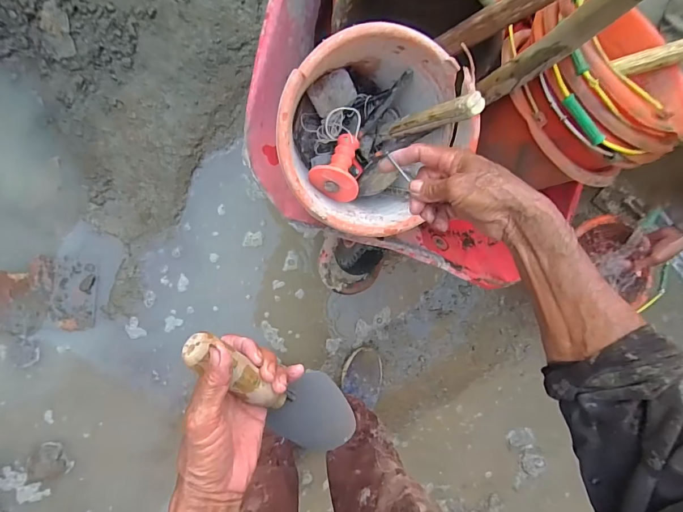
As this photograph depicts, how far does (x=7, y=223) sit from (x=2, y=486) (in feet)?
2.21

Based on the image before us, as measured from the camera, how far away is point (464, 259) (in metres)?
0.73

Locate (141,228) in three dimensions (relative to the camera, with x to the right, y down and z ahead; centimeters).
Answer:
(-53.0, -7.3, 103.9)

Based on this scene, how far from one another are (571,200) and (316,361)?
2.446ft

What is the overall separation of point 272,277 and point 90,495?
745 mm

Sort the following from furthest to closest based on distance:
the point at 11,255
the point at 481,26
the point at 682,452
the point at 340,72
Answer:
the point at 11,255
the point at 340,72
the point at 481,26
the point at 682,452

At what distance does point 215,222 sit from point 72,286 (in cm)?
39.5

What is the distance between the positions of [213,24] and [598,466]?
3.722 feet

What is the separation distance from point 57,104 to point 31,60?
0.416 ft

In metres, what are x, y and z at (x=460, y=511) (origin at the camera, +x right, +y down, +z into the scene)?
(0.360, 0.775, 1.188)

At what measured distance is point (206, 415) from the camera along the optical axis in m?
0.32

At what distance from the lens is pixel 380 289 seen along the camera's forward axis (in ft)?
3.75

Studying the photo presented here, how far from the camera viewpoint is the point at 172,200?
1.04 m

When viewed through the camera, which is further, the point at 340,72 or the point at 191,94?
the point at 191,94

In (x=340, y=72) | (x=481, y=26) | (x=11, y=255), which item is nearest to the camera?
(x=481, y=26)

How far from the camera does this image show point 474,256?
0.75 metres

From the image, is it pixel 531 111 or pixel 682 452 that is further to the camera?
pixel 531 111

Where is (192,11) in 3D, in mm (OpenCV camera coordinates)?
(-370, -606, 969)

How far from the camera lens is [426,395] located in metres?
1.14

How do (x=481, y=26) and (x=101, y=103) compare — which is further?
(x=101, y=103)

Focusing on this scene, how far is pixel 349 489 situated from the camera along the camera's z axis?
2.626ft

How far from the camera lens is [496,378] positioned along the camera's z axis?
1.18 metres

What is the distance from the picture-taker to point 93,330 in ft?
3.37
